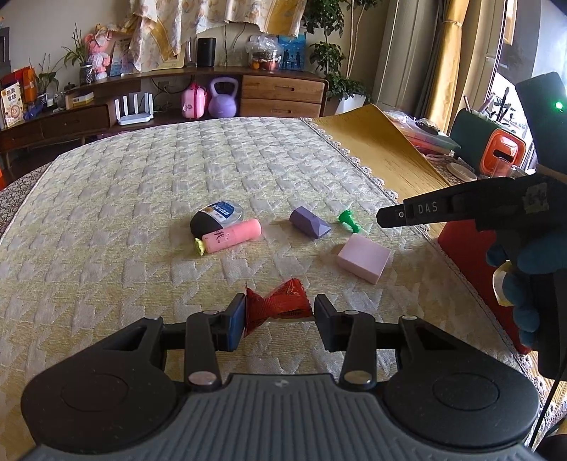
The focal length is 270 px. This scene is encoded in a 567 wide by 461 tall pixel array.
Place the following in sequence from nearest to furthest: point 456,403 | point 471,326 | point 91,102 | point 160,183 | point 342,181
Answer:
point 456,403
point 471,326
point 160,183
point 342,181
point 91,102

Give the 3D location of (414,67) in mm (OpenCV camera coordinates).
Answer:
(857, -1077, 1284)

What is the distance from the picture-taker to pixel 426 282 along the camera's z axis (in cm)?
22.7

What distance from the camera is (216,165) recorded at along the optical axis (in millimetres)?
349

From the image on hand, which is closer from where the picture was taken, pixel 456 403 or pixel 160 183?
pixel 456 403

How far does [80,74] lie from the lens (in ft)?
3.659

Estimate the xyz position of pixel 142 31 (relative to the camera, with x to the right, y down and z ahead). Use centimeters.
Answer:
(-84.3, -125.2, 109.5)

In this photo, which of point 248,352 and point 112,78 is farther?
point 112,78

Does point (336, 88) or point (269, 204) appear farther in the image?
point (336, 88)

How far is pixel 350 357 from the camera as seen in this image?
70 millimetres

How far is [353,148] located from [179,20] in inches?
60.26

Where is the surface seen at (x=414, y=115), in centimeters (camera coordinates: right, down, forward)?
(88.2, -79.2, 145.8)

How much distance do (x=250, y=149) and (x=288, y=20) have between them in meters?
1.485

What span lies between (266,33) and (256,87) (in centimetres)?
42.7

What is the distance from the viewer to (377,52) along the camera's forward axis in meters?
1.420

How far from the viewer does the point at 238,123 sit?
0.497 m

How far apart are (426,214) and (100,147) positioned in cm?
48.8

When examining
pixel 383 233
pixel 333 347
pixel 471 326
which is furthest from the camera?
pixel 383 233

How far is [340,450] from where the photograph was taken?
1.48 inches

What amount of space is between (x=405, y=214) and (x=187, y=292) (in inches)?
6.57

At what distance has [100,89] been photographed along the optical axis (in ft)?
4.000

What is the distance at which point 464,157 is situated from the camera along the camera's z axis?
51.8 cm

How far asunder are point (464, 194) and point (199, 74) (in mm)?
1617
